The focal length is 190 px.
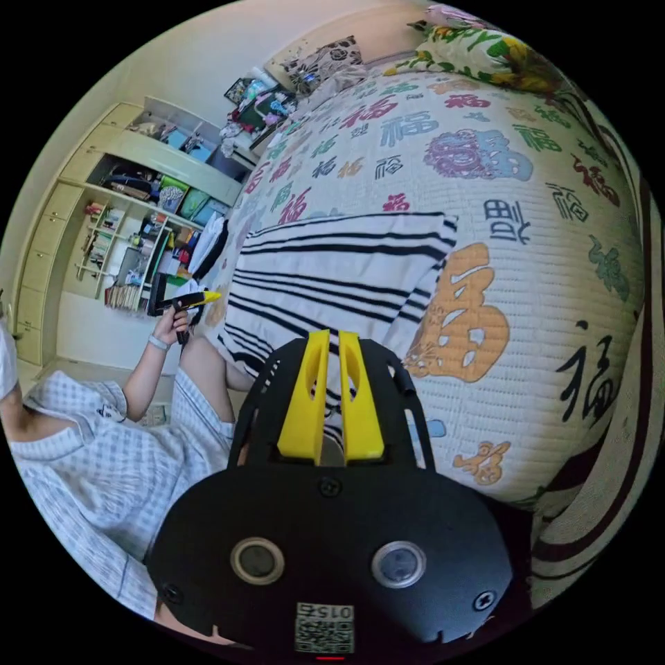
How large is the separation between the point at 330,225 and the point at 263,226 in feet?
1.045

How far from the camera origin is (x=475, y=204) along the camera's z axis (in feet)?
0.613

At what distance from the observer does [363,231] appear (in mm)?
296

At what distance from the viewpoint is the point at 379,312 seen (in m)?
0.258

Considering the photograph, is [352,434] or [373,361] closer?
[352,434]

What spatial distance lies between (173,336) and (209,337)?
201 mm

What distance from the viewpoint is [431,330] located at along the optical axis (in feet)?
0.699

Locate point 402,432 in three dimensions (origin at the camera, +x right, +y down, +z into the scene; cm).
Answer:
(2.6, 3.5, 6.3)

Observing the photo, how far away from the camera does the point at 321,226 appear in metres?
0.360

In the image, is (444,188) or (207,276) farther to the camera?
(207,276)

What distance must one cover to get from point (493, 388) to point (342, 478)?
0.202m

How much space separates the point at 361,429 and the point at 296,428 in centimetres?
2.3

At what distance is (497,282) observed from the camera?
0.559 feet

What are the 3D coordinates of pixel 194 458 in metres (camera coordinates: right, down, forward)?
(-0.297, 0.262, 0.307)

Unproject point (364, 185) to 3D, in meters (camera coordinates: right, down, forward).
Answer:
(0.064, -0.297, 0.311)

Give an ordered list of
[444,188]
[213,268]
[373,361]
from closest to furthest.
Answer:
[373,361]
[444,188]
[213,268]

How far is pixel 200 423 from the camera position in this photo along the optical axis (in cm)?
40.9

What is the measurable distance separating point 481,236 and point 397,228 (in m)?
0.124

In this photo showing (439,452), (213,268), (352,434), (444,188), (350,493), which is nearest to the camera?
(350,493)

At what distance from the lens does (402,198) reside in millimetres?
259

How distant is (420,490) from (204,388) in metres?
0.626

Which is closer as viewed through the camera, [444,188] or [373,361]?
[373,361]

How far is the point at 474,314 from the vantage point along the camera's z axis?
0.184 metres
